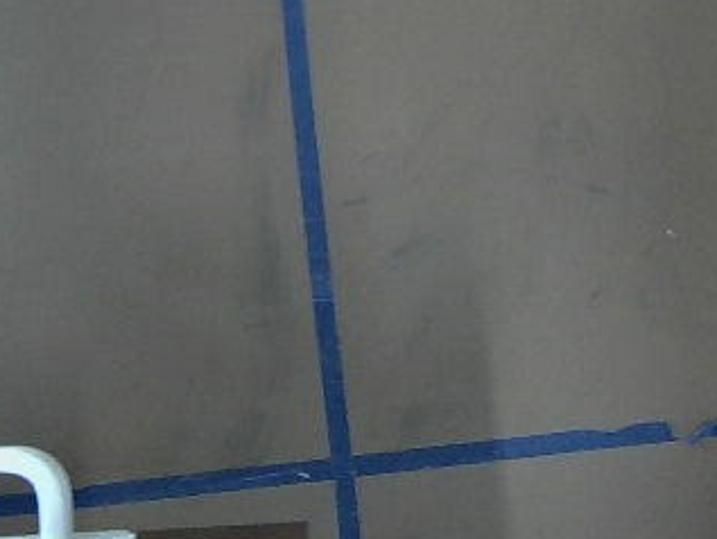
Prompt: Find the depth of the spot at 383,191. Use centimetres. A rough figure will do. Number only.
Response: 47

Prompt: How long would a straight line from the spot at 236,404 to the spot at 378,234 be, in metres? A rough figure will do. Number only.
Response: 0.10

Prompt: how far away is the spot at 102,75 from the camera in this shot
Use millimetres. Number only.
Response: 467

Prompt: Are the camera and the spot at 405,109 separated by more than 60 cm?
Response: no

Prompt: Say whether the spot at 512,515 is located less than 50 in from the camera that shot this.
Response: yes

